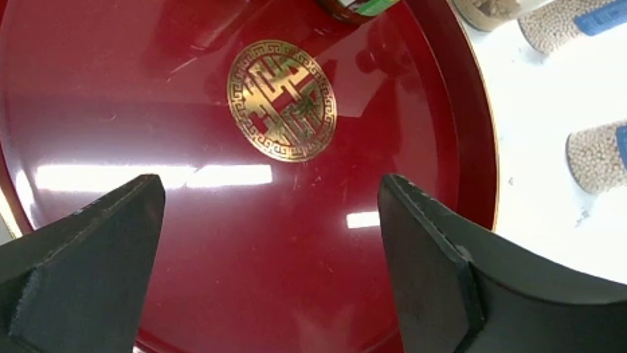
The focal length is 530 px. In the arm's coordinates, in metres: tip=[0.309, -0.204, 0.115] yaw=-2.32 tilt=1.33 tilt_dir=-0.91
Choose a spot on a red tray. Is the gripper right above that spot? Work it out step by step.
Red tray: pixel (126, 54)
Spot straight below the gripper: (149, 239)
Offset right in the picture ≈ -0.020 m
Offset up in the picture ≈ 0.084 m
Picture right, in the arm's axes = (cos(yaw), sin(yaw)) = (cos(-2.32), sin(-2.32)) = (-0.681, -0.732)
Picture up, in the arm's axes = (-sin(yaw), cos(yaw)) = (0.732, -0.681)
Move = offset right · picture right + offset up · picture up = -0.020 · (-0.681, -0.732) + 0.084 · (0.732, -0.681) = (0.075, -0.043) m
Target = tip + move = (0.309, -0.204) + (0.075, -0.043) = (0.384, -0.247) m
Distance to move = √(0.075² + (-0.043)²) = 0.086 m
Lined up (within 0.02 m)? 0.086 ≥ 0.02, so no
